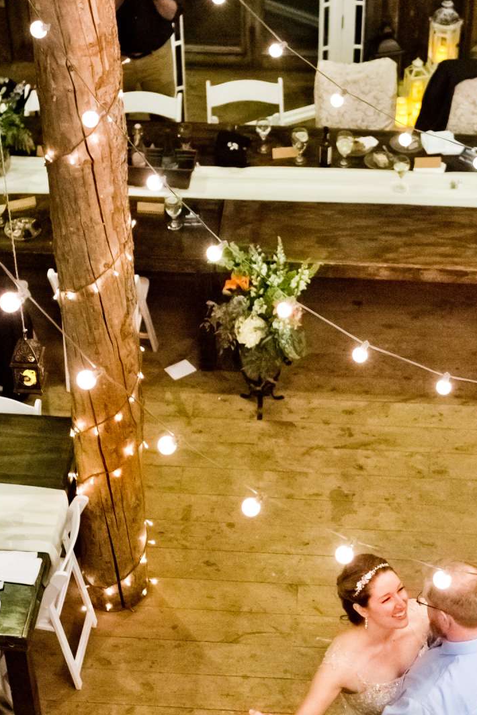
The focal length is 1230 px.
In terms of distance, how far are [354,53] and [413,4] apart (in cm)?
48

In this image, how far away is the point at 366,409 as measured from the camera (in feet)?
19.7

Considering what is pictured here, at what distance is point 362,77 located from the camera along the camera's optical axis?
22.2 ft

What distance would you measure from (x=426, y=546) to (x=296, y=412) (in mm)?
1082

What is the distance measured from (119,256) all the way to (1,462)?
3.29 ft

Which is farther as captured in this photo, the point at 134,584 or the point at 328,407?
the point at 328,407

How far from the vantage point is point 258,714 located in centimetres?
324

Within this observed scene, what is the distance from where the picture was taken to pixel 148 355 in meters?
6.32

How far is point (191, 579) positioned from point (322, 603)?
0.57 meters

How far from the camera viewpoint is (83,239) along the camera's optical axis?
419 cm

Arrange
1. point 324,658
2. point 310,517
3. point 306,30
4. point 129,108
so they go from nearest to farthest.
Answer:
point 324,658
point 310,517
point 129,108
point 306,30

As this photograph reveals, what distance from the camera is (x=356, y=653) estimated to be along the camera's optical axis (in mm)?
3530

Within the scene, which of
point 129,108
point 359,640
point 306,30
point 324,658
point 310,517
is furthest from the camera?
point 306,30

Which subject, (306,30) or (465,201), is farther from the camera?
(306,30)

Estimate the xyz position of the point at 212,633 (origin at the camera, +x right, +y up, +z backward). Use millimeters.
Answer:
(-104, -1104, -4859)

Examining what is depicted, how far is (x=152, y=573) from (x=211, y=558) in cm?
26

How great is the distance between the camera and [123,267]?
4359mm

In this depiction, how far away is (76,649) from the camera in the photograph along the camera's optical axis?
4.81 metres

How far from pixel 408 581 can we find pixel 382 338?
1778 millimetres

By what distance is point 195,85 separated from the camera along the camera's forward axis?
8.56 metres

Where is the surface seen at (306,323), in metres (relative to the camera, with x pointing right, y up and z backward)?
(0.36, 0.18, -6.52)

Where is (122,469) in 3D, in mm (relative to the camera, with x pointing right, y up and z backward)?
(-439, -428, -4671)
